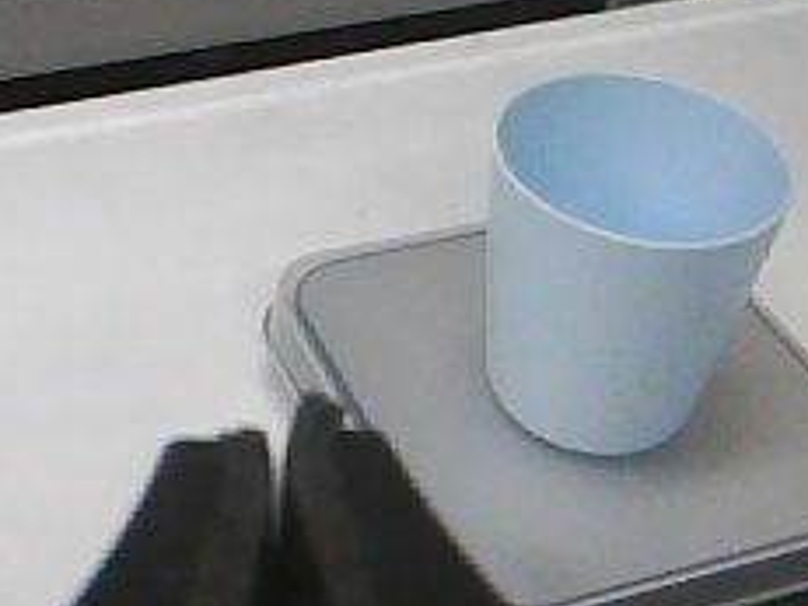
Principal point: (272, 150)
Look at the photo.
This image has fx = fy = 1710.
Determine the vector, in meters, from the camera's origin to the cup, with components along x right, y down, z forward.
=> (0.099, 0.012, 0.463)
